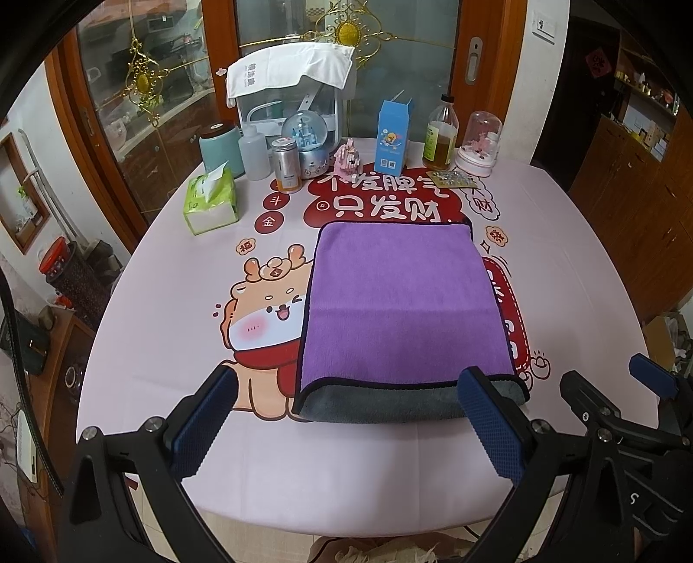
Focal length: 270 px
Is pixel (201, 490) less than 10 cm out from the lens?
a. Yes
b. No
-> b
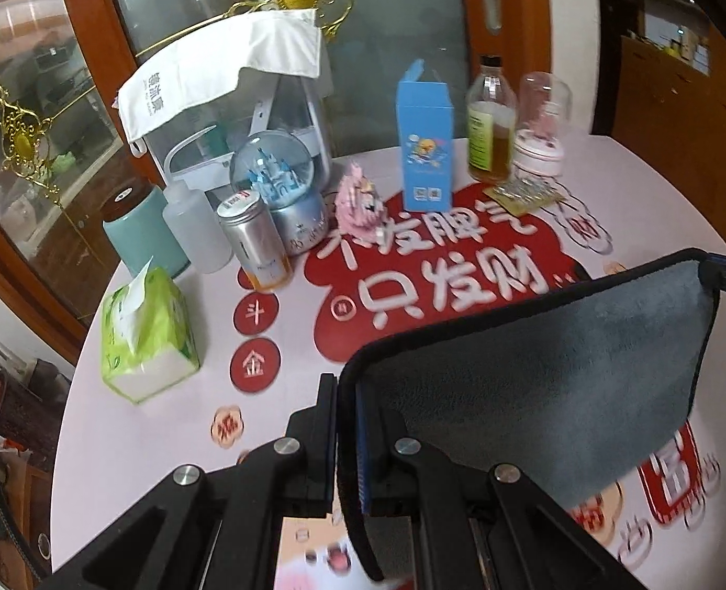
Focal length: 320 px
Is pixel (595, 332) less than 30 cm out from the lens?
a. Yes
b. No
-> a
